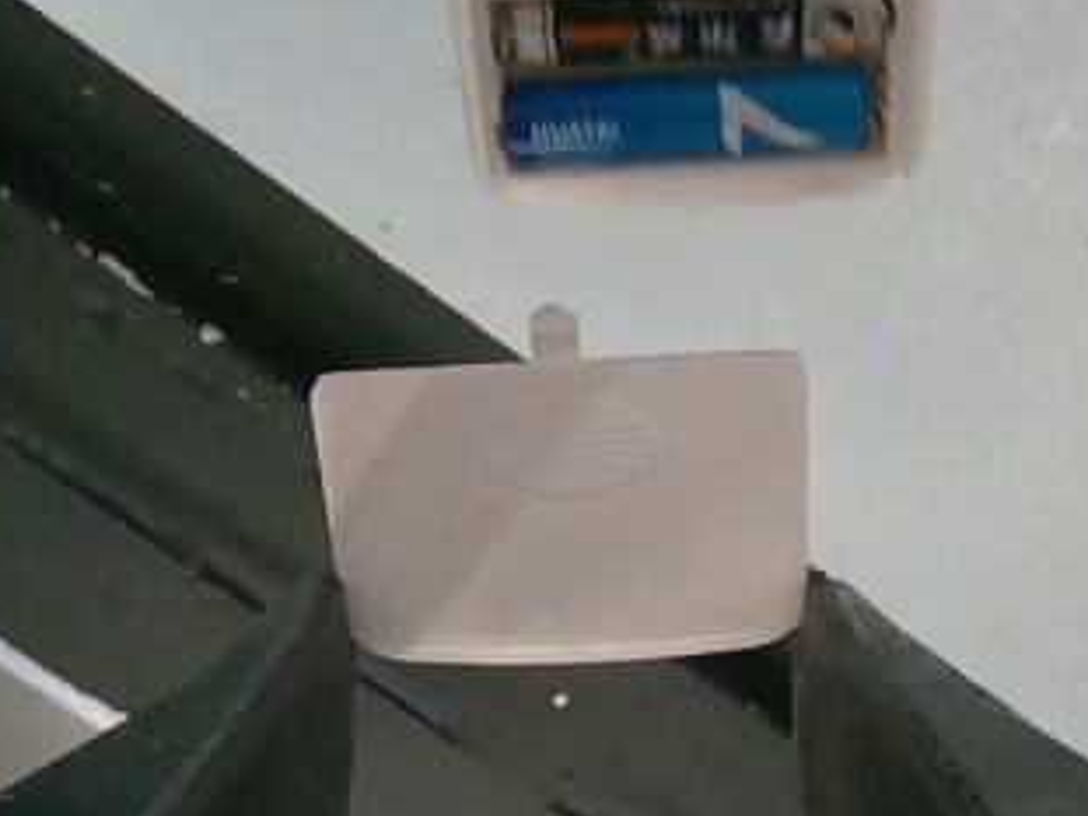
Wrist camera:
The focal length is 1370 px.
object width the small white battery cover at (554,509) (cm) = 4.8
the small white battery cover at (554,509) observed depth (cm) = 13.7
